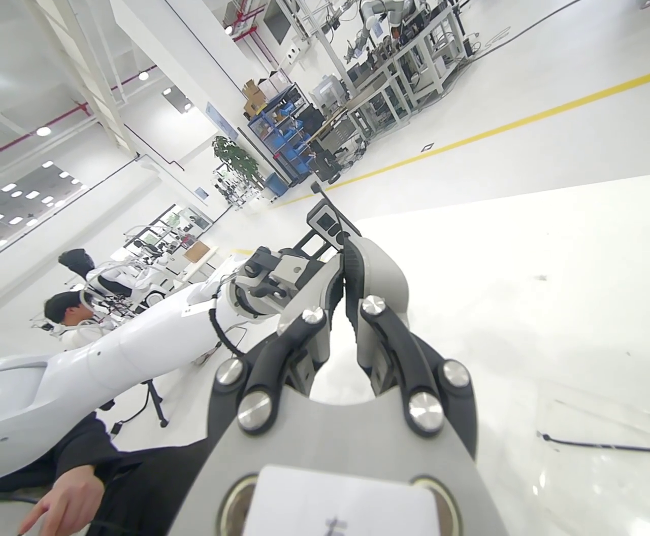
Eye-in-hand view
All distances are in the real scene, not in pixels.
Checking: how far is pixel <540, 129> from pixel <474, 260>? 1.88 m
Depth ordering question: pixel <491, 475> in front of pixel <540, 129> relative to the camera? Answer yes or no. yes
Between pixel <474, 260> and pixel <231, 106>, which is further from where the shot was taken? pixel <231, 106>
How do pixel <407, 132> and pixel <493, 274> compare, which is closer to the camera? pixel <493, 274>
How far off is pixel <387, 118> from whoever took this picture? 3.89 m
Can you estimate how far pixel <493, 274> is from pixel <387, 118>? 4.28 m
